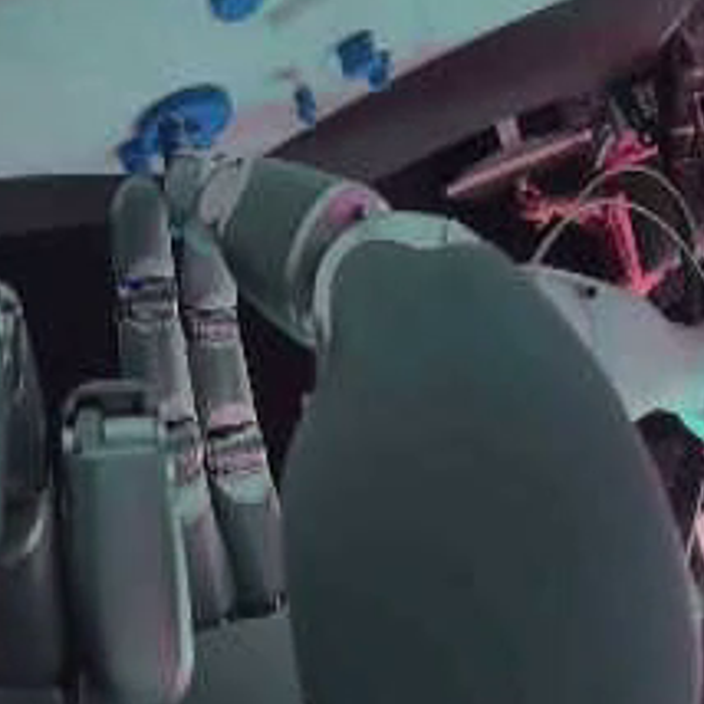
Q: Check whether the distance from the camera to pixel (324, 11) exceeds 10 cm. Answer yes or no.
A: yes
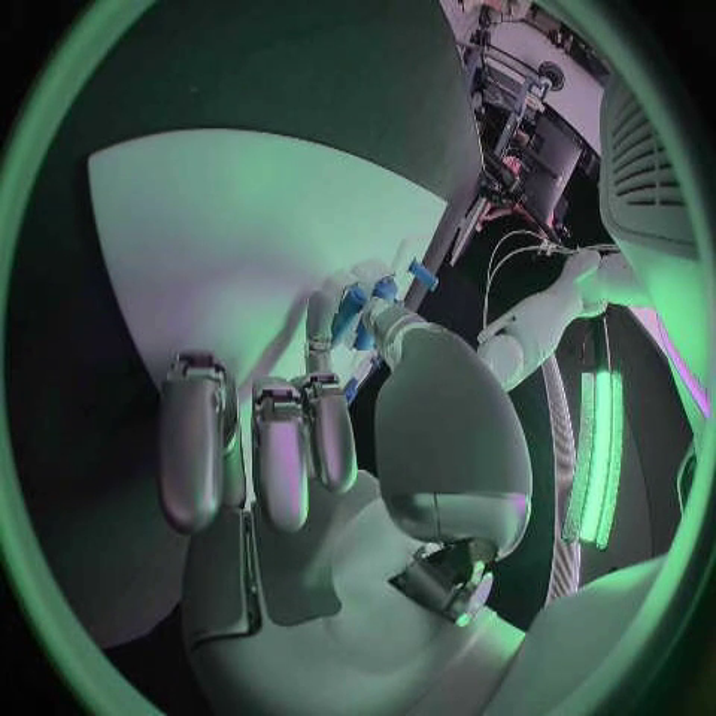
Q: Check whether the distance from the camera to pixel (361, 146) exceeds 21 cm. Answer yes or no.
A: no
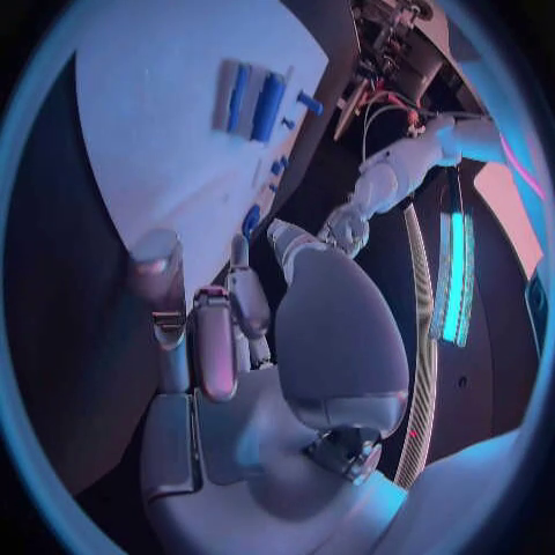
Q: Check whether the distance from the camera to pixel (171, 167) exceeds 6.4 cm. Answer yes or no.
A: yes
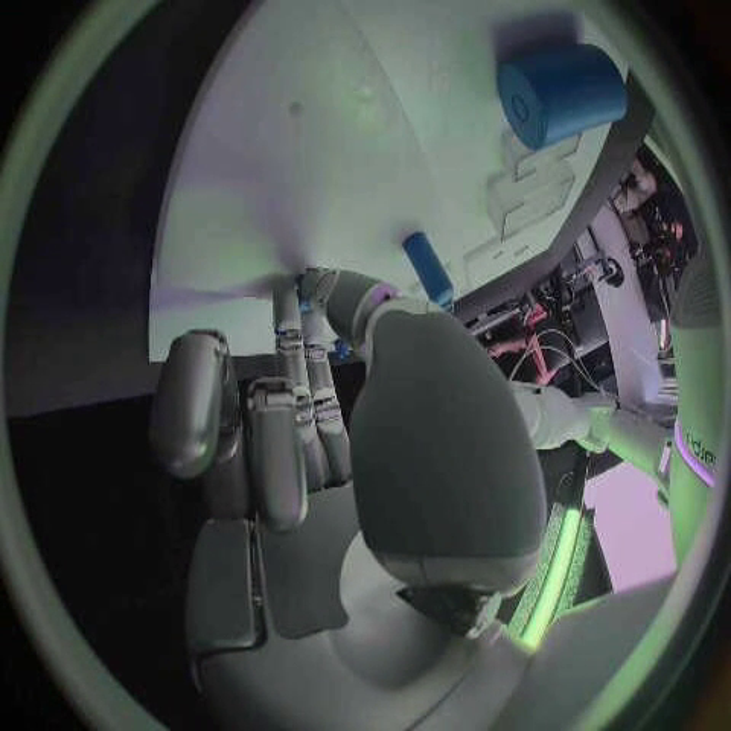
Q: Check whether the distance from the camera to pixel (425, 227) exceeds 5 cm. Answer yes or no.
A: yes
